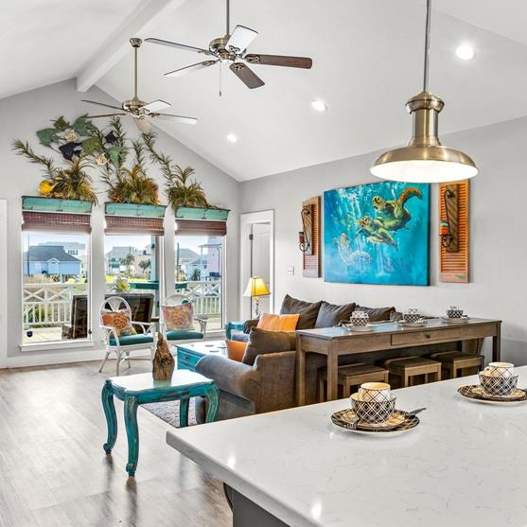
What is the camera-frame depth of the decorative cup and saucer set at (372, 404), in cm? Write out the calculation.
Edges: (333, 412), (421, 412)
Real span across the view: about 26.2 cm
Span in the image = 421 - 333 = 88 px
Focal length: about 550 px
Depth = focal length * real span / span in the image = 550 * 26.2 / 88 = 163.8 cm
